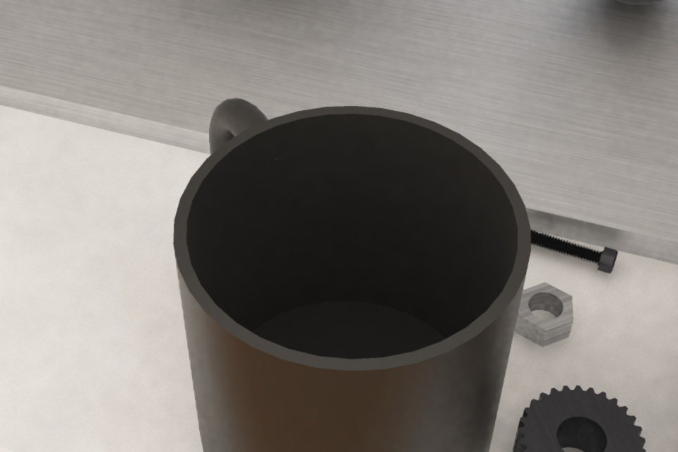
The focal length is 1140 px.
dist the point at [357, 170] to the bolt at [581, 252]? Roughly is fine. ~9 centimetres
Would the point at [357, 170] be more than 10 centimetres from the camera in this shot? True or false? true
What's the distance from my viewpoint to the nut at [548, 303]? Roughly is fine. ~35 centimetres
Which is closest to the camera between the point at [444, 378] and the bolt at [581, 252]? the point at [444, 378]
Report the depth value at the mug at [347, 282]. Roughly is fine. ~34 centimetres
